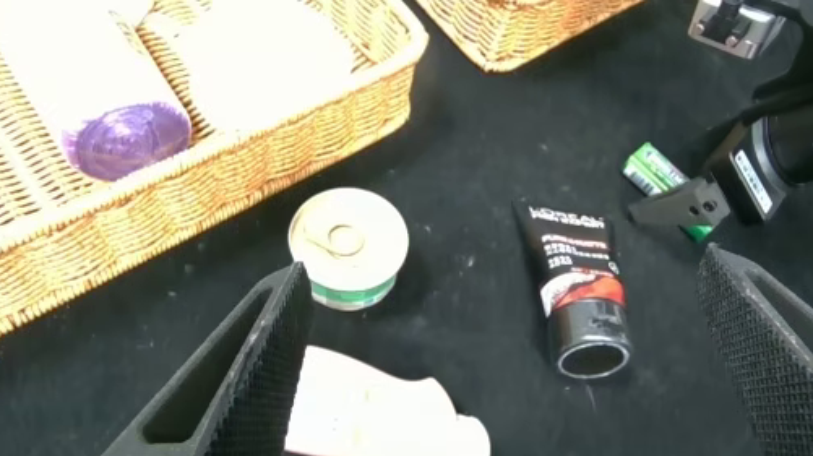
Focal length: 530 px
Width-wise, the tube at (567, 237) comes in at 48 mm.
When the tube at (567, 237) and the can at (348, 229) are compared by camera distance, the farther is the tube.
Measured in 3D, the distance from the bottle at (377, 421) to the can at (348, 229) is 107 mm.
